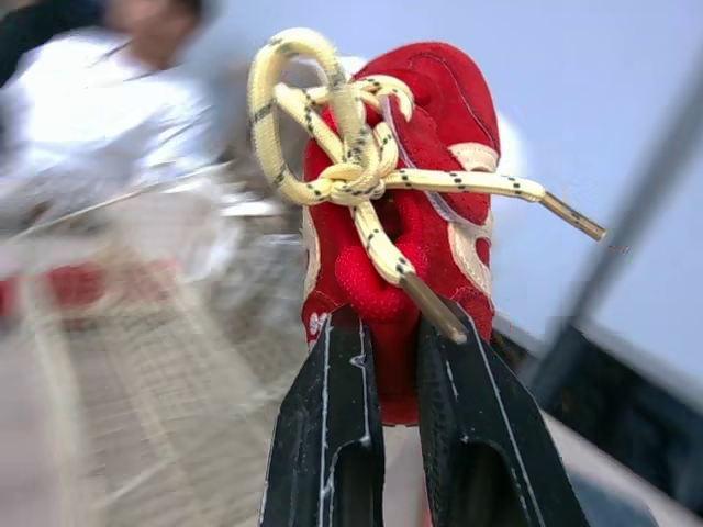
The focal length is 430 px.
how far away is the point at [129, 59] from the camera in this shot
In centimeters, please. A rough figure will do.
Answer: Measured from the camera, the point at [129, 59] is 90 cm away.
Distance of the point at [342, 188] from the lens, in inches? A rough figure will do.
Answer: The z-distance from the camera to the point at [342, 188] is 3 in.
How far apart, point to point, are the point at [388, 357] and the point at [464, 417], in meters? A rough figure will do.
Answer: Measured point to point, the point at [388, 357] and the point at [464, 417] are 0.02 m apart.
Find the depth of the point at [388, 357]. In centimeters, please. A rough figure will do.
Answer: The point at [388, 357] is at a depth of 8 cm.
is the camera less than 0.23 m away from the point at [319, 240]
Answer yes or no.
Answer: yes
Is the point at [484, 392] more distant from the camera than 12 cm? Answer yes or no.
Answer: no
